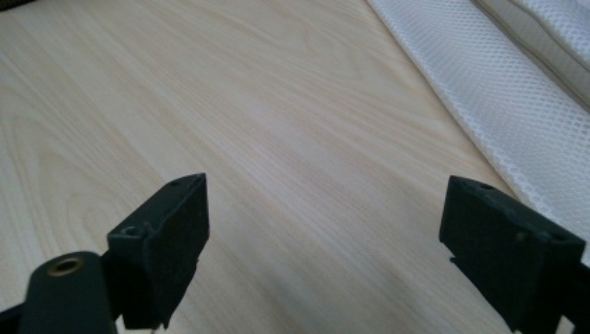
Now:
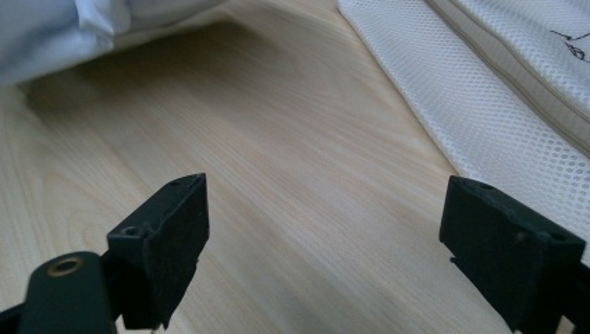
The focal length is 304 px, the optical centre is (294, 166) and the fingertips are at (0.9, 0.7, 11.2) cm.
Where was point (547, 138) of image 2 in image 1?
[582, 122]
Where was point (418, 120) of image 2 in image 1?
[441, 102]
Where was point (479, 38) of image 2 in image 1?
[505, 12]
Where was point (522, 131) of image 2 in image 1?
[554, 114]
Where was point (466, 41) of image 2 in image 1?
[491, 16]
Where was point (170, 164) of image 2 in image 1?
[175, 146]
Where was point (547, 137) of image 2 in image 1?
[582, 120]
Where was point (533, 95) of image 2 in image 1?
[566, 74]
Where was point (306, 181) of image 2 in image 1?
[323, 165]
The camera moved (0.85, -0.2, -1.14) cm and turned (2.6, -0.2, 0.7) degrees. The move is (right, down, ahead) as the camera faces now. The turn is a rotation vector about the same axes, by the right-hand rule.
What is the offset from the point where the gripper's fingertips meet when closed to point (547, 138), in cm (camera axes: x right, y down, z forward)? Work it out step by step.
In image 1: (582, 122)
Lens distortion: small
Without the rotation = (582, 122) rotated by (-2.6, 0.2, -0.7) degrees = (582, 132)
Parallax in x = 582 − 547 = 35 px
Pixels from centre = 582 − 294 = 288 px
Depth = (focal length × move right − pixels from centre × move ahead) / parallax = (304 × 0.85 − 288 × (-1.14)) / 35 = (258.4 − (-328.32)) / 35 = 586.72 / 35 = 16.8 cm
Right of the camera ≈ 14.2 cm
Down from the camera ≈ -1.6 cm
Offset = (right, down, depth) − fingertips = (14.2, -1.6, 16.8) − (0.9, 0.7, 11.2) = (13.3, -2.3, 5.6) cm
Between the fingers? no
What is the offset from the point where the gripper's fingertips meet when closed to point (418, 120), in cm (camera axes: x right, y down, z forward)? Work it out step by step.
In image 1: (441, 102)
Lens distortion: small
Without the rotation = (441, 102) rotated by (-2.6, 0.2, -0.7) degrees = (440, 114)
Parallax in x = 440 − 418 = 22 px
Pixels from centre = 440 − 294 = 146 px
Depth = (focal length × move right − pixels from centre × move ahead) / parallax = (304 × 0.85 − 146 × (-1.14)) / 22 = (258.4 − (-166.44)) / 22 = 424.84 / 22 = 19.3 cm
Right of the camera = (x − centre x) × depth / focal length = (418 − 294) × 19.3 / 304 = 7.9 cm
Down from the camera = (y − centre y) × depth / focal length = (120 − 166) × 19.3 / 304 = -2.9 cm
Offset = (right, down, depth) − fingertips = (7.9, -2.9, 19.3) − (0.9, 0.7, 11.2) = (7.0, -3.6, 8.1) cm
Between the fingers? no
